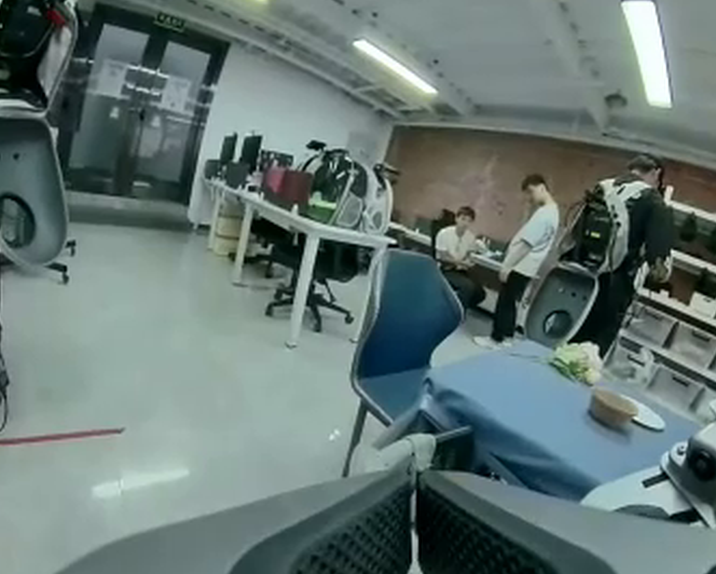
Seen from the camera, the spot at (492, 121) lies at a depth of 4.143 metres.
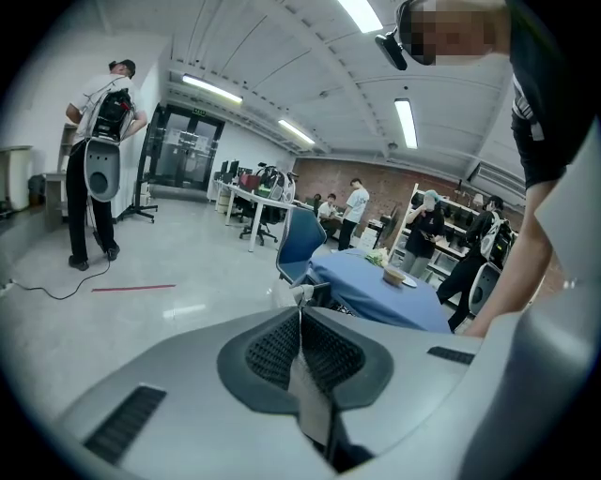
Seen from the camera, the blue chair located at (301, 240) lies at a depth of 1.011 metres.
